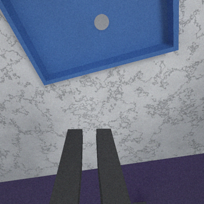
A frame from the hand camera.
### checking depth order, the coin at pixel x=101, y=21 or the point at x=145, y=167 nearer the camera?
coin at pixel x=101, y=21

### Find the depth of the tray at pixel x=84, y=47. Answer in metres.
0.274

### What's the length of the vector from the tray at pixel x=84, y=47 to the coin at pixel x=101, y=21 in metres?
0.048

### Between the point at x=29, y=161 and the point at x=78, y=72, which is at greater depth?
point at x=29, y=161

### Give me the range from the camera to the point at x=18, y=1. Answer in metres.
0.231

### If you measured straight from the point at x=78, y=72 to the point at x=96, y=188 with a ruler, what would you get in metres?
2.664

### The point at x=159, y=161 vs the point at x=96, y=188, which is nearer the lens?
point at x=159, y=161

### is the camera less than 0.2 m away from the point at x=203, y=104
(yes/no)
No.

